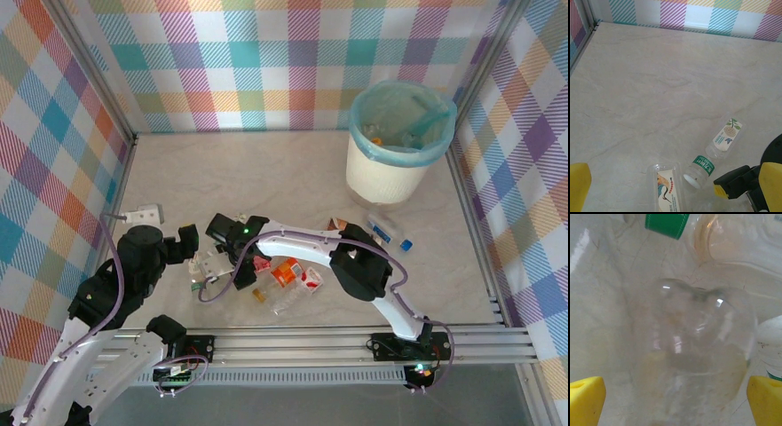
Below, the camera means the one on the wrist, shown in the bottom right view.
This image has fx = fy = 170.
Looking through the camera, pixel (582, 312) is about 11.1 cm away.
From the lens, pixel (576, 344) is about 11.3 cm away.
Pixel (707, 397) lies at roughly 13.9 cm from the camera.
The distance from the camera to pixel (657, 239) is 11.5 cm.
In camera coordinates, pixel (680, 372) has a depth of 13.1 cm.
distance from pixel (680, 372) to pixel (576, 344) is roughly 7.5 cm
